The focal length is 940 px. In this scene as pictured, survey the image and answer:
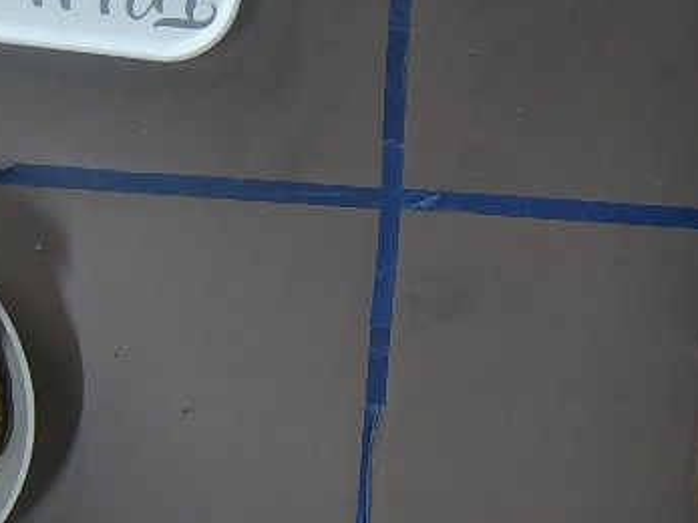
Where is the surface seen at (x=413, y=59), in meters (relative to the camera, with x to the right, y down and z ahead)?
(0.030, -0.093, 0.441)

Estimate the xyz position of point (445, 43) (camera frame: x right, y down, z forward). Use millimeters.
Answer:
(45, -100, 440)

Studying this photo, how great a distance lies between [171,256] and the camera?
45.2 centimetres

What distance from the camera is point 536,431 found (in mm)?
461

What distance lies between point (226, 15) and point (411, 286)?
0.488ft

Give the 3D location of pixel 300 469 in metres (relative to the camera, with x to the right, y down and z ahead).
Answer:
(-0.024, 0.104, 0.464)

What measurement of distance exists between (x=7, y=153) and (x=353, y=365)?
0.616ft

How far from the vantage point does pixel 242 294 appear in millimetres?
454

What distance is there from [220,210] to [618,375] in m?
0.211

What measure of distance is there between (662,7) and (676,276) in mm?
126

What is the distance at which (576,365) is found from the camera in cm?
45.7

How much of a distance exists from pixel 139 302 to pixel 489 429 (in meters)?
0.182

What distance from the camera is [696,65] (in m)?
0.440

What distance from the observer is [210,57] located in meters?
0.441

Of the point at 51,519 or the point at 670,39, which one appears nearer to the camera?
the point at 670,39

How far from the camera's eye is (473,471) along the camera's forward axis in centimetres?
46.3

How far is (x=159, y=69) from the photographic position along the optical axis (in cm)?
44.2

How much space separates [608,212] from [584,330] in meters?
0.059

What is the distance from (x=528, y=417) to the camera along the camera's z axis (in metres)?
0.460
